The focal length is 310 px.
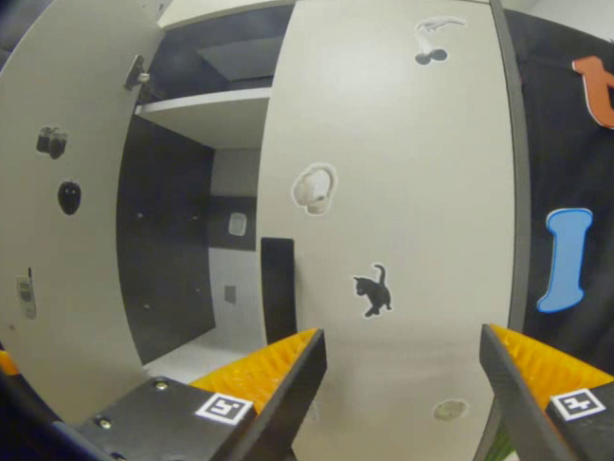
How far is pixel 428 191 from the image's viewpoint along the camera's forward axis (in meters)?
0.242

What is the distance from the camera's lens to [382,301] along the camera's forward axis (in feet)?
0.841

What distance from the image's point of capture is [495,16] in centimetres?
21.6

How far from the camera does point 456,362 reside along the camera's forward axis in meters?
0.246

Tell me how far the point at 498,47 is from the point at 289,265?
1.066 ft

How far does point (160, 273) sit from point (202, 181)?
219 mm

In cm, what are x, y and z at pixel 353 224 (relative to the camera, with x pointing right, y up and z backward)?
(4.0, 0.6, -25.7)

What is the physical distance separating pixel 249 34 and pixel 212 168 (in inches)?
12.06

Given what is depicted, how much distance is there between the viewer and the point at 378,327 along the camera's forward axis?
259 mm

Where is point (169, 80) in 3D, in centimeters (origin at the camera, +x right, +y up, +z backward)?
(-23.8, 24.8, -39.0)

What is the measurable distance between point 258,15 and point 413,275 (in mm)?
424

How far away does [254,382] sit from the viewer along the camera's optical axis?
0.343ft

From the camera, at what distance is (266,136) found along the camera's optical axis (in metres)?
0.269

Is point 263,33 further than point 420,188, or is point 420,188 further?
point 263,33

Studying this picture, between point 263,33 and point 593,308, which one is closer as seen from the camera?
point 263,33

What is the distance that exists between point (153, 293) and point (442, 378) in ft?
1.371

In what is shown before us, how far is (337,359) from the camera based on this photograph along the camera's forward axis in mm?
269

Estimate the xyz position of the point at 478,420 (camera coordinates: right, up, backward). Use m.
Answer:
(0.168, -0.258, -0.244)

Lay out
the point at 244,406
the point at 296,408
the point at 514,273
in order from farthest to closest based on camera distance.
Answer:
the point at 514,273
the point at 296,408
the point at 244,406

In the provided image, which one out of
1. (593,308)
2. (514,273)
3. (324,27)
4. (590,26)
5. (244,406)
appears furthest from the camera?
(590,26)

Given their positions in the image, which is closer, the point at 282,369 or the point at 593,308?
the point at 282,369

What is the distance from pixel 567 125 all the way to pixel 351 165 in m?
0.640

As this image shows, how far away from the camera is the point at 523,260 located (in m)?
0.225
